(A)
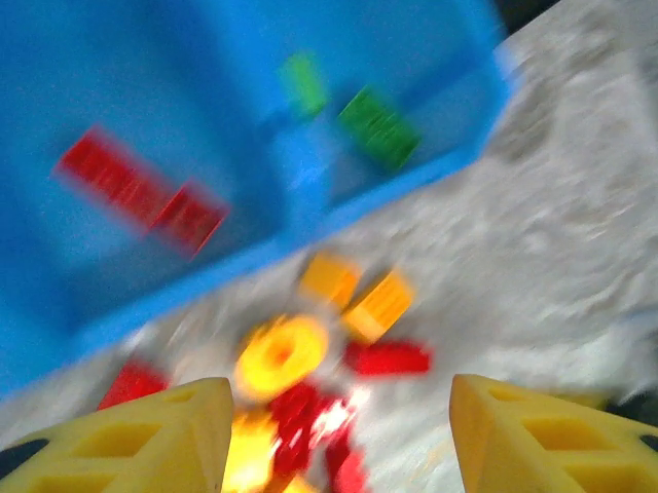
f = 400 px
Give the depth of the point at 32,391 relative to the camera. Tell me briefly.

Around 25.0 centimetres.

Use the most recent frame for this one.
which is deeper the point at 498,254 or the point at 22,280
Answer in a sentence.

That's the point at 498,254.

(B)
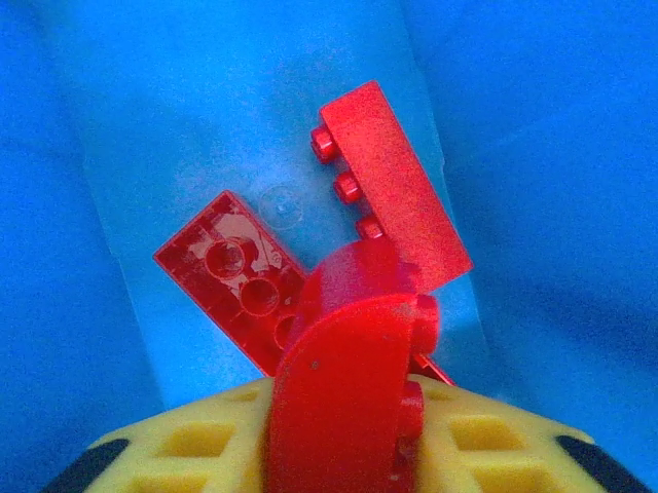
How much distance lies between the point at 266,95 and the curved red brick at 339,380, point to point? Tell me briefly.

11.6 centimetres

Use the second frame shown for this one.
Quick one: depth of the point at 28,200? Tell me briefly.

11.1 centimetres.

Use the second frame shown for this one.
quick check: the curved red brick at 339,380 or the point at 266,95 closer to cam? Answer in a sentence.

The curved red brick at 339,380 is nearer.

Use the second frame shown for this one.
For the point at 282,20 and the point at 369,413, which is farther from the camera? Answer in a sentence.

The point at 282,20 is the farther one.

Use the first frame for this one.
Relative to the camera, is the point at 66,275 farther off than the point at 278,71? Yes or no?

yes

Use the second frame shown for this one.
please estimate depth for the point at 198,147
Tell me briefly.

Depth: 14.6 centimetres.

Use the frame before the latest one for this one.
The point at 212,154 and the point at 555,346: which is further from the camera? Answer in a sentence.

The point at 555,346 is farther.

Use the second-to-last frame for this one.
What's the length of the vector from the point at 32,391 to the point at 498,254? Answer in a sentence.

The distance is about 37.8 centimetres.

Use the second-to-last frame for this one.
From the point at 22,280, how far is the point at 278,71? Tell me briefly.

About 17.5 centimetres, straight-line.

